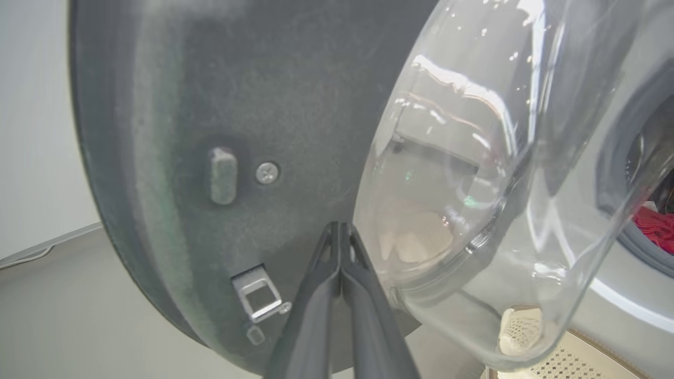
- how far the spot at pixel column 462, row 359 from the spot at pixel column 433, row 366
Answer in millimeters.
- About 61 millimeters, straight-line.
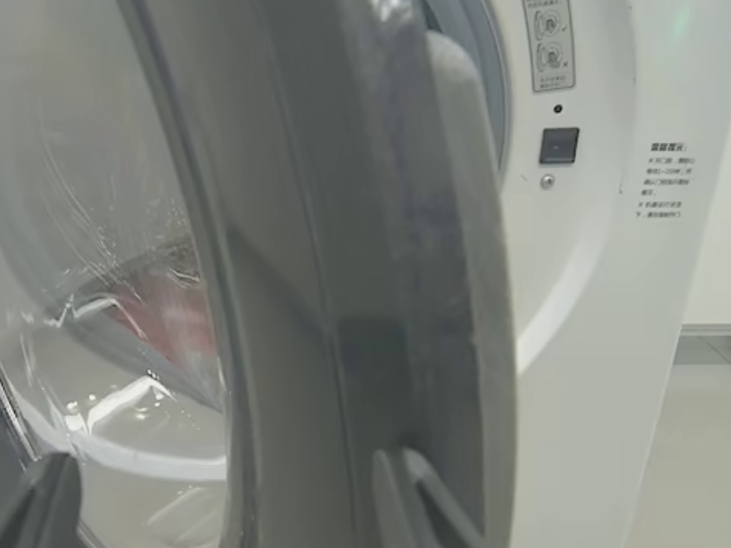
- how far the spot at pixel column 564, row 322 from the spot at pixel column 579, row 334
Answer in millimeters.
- About 14 millimeters, straight-line.
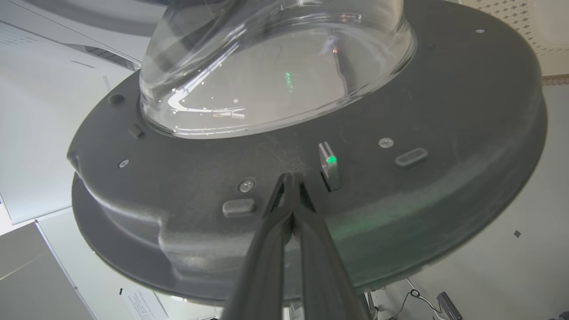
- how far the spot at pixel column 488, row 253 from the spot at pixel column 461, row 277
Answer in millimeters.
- About 128 millimeters, straight-line.
